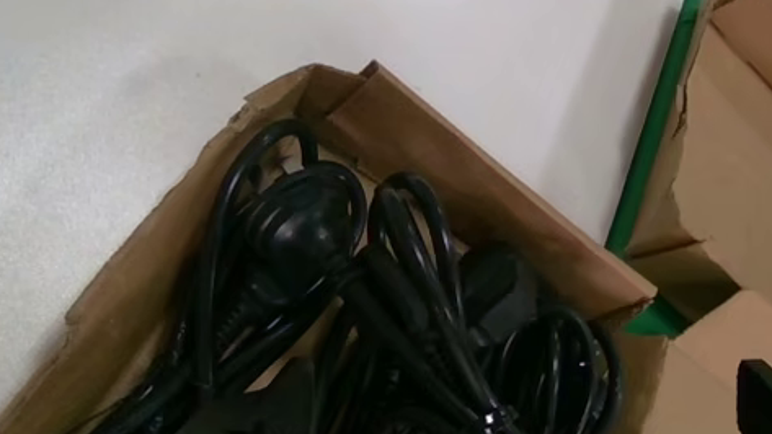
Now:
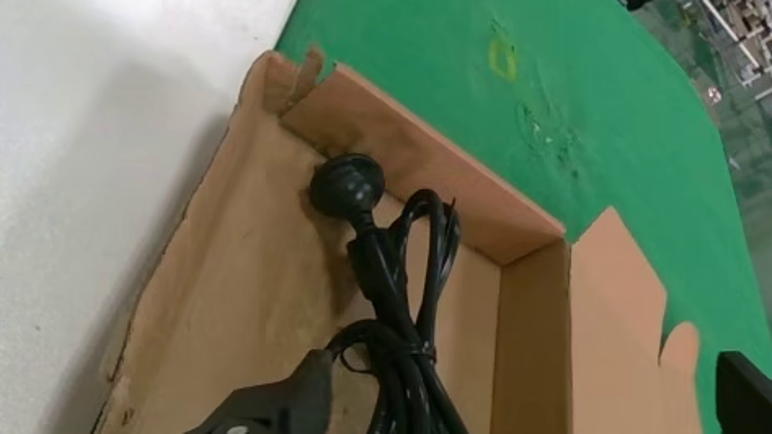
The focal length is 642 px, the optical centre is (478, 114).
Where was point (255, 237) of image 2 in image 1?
[696, 81]
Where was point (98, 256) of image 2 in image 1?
[629, 69]
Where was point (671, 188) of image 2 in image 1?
out of view
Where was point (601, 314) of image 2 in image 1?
out of view
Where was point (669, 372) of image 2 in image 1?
out of view
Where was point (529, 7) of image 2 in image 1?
out of view
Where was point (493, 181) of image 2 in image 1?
out of view
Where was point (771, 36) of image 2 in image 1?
out of view
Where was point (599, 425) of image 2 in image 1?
out of view
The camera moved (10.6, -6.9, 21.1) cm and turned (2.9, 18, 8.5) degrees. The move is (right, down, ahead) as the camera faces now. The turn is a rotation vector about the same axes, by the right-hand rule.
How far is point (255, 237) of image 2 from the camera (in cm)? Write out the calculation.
Same point in image 1: (696, 81)
Lens distortion: small
Corrected for the turn = (696, 81) rotated by (-2.9, -18, -8.5) degrees = (482, 99)
Disparity in x = 482 - 255 = 227 px
Pixels from centre = 482 - 478 = 4 px
Depth = (focal length * move right - pixels from centre * move ahead) / disparity = (642 * 10.6 - 4 * 21.1) / 227 = (6805.2 - 84.4) / 227 = 6720.8 / 227 = 29.6 cm
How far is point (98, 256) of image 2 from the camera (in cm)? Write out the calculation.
Same point in image 1: (629, 69)
Lens distortion: small
Corrected for the turn = (629, 69) rotated by (-2.9, -18, -8.5) degrees = (419, 96)
Disparity in x = 419 - 98 = 321 px
Pixels from centre = 419 - 478 = -59 px
Depth = (focal length * move right - pixels from centre * move ahead) / disparity = (642 * 10.6 - (-59) * 21.1) / 321 = (6805.2 - (-1244.9)) / 321 = 8050.1 / 321 = 25.1 cm
